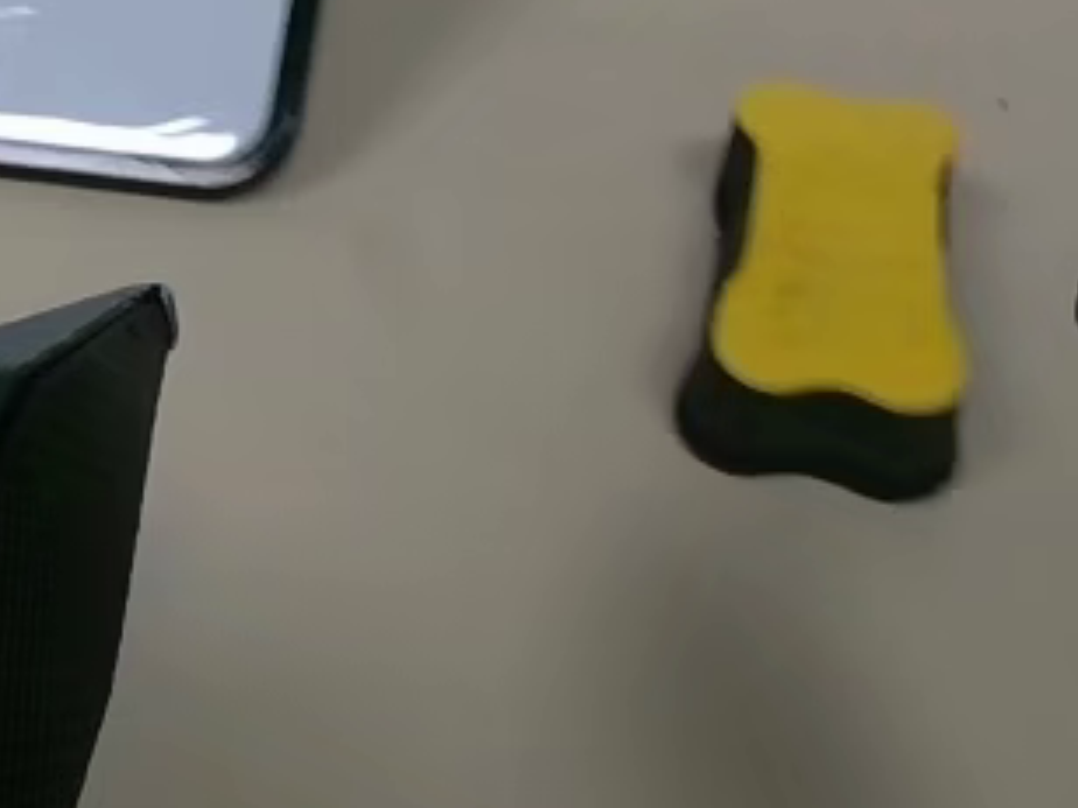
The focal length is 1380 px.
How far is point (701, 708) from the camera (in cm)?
16.3
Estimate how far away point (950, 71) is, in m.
0.266
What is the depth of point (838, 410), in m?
0.184
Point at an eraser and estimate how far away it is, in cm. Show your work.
Position in the image: (827, 369)
Edges: (715, 272), (950, 310)
Size in pixels = sqrt((950 - 715)**2 + (310 - 272)**2) = 238 px
Real size ~ 3.4 cm
Distance from the camera = focal length * real size / size in pixels = 1380 * 3.4 / 238 = 19.7 cm
